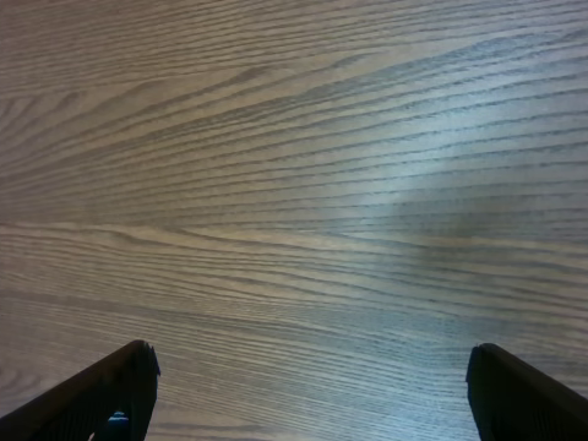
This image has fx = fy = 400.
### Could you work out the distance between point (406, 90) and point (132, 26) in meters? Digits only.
0.229

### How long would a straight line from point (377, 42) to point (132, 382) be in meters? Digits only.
0.242

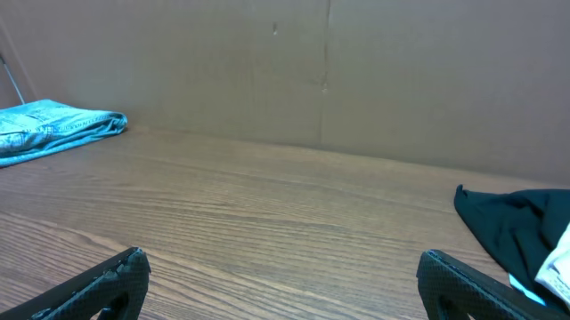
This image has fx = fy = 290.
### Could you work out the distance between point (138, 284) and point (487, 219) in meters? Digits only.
0.466

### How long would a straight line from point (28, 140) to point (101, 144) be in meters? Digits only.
0.121

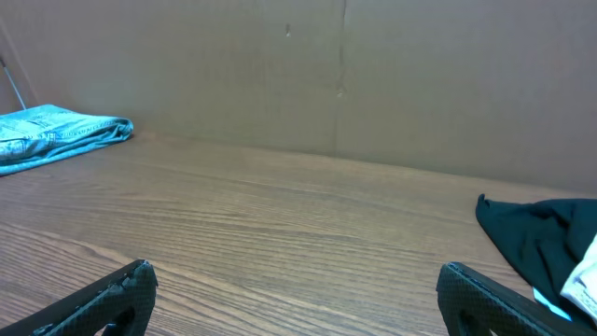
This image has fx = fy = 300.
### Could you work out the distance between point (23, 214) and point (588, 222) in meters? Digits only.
0.770

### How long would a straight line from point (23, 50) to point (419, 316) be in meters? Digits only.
1.018

